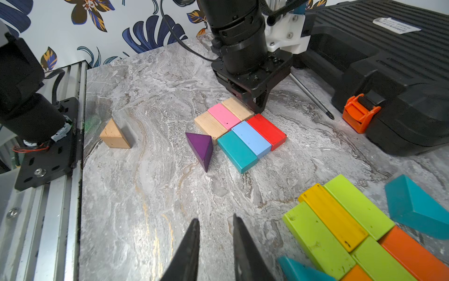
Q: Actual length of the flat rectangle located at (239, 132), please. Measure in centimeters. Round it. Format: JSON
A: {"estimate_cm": 6}
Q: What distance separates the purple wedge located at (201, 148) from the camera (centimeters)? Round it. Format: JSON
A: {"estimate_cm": 22}
